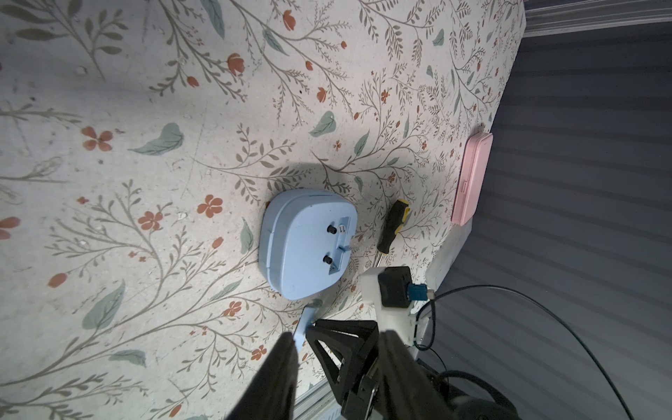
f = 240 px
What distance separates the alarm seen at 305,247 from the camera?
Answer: 0.20 metres
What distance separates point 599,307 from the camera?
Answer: 0.50 metres
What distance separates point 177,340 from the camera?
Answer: 0.18 metres
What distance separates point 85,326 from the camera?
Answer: 0.14 metres
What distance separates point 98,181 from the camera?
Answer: 0.13 metres
